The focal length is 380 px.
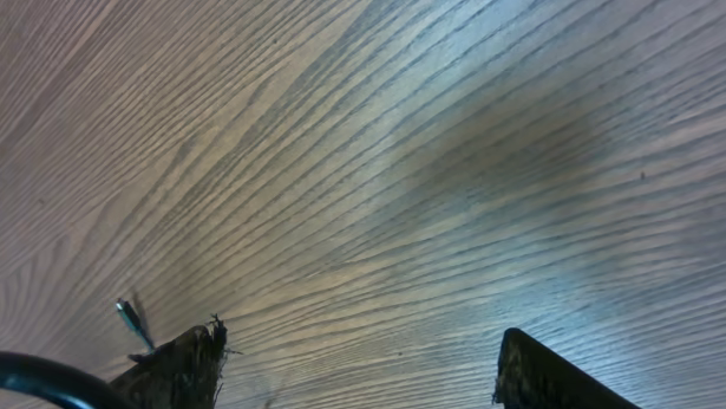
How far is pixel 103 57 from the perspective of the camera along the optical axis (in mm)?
259

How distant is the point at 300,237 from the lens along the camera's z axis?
0.249m

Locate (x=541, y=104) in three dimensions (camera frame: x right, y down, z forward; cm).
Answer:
(8.5, -4.8, 18.2)

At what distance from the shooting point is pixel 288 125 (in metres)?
0.229

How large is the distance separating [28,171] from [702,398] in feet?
1.610

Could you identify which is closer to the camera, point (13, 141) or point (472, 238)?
point (472, 238)

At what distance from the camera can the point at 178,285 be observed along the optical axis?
300 mm

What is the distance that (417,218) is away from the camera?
219 millimetres

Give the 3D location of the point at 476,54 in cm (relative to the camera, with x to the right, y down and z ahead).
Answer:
(5.5, -7.3, 18.5)

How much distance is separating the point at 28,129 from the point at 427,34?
0.321 metres

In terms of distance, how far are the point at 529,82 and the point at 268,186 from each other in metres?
0.161

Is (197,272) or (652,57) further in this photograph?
(197,272)

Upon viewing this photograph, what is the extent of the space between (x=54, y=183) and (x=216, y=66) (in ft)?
0.636

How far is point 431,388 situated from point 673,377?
13.3 cm

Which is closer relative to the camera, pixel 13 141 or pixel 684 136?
pixel 684 136

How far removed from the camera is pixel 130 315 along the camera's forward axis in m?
0.329

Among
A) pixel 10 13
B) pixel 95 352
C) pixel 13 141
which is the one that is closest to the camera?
pixel 10 13

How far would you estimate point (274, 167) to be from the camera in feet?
0.789

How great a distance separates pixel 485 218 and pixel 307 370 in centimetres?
17.5

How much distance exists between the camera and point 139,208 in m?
0.290

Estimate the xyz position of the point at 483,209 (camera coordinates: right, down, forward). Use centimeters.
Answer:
(6.5, 0.3, 20.6)

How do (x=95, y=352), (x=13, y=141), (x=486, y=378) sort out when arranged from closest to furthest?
1. (x=486, y=378)
2. (x=13, y=141)
3. (x=95, y=352)

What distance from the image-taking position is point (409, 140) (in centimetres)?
20.8
